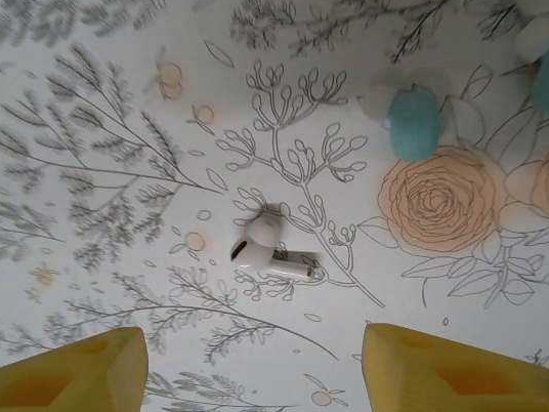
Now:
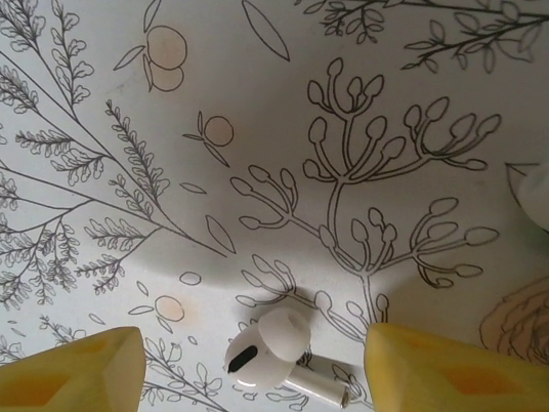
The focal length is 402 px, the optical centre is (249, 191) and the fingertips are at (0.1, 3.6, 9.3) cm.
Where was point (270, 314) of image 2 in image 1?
[253, 222]
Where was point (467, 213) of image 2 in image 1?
[347, 130]
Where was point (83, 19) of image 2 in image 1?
[124, 69]
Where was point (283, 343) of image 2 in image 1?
[261, 234]
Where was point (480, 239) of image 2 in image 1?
[358, 144]
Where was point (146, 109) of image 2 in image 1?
[164, 111]
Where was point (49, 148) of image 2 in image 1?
[111, 148]
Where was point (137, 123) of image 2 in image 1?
[160, 120]
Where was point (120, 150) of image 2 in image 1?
[152, 139]
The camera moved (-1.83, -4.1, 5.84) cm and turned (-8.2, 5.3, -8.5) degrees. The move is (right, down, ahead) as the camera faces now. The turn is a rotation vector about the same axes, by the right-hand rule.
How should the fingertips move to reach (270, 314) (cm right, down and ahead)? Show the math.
In image 1: (253, 222)
Lens distortion: small
Without the rotation = (253, 222) rotated by (8.2, -5.3, 8.5) degrees = (215, 162)
Shift in y = 162 - 314 = -152 px
Pixels from centre = 162 - 191 = -29 px
Depth = (focal length * move down - pixels from centre * move ahead) / shift = (402 * (-4.1) - (-29) * 5.84) / (-152) = (-1648.2 - (-169.36)) / (-152) = -1478.84 / (-152) = 9.7 cm
Right of the camera = (x - centre x) * depth / focal length = (270 - 249) * 9.7 / 402 = 0.5 cm
Down from the camera = (y - centre y) * depth / focal length = (314 - 191) * 9.7 / 402 = 3.0 cm
From the fingertips = (right, down, depth) - fingertips = (0.5, 3.0, 9.7) - (0.1, 3.6, 9.3) = (0.4, -0.6, 0.4) cm
Would the fingertips close on that exact spot? maybe
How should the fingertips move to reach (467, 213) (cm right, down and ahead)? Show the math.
In image 1: (347, 130)
Lens distortion: small
Without the rotation = (347, 130) rotated by (8.2, -5.3, 8.5) degrees = (323, 84)
Shift in x = 323 - 467 = -144 px
Pixels from centre = 323 - 249 = 74 px
Depth = (focal length * move right - pixels from centre * move ahead) / shift = (402 * (-1.83) - 74 * 5.84) / (-144) = (-735.66 - 432.16) / (-144) = -1167.82 / (-144) = 8.1 cm
Right of the camera = (x - centre x) * depth / focal length = (467 - 249) * 8.1 / 402 = 4.4 cm
Down from the camera = (y - centre y) * depth / focal length = (213 - 191) * 8.1 / 402 = 0.4 cm
From the fingertips = (right, down, depth) - fingertips = (4.4, 0.4, 8.1) - (0.1, 3.6, 9.3) = (4.3, -3.2, -1.2) cm
Would the fingertips close on that exact spot? no
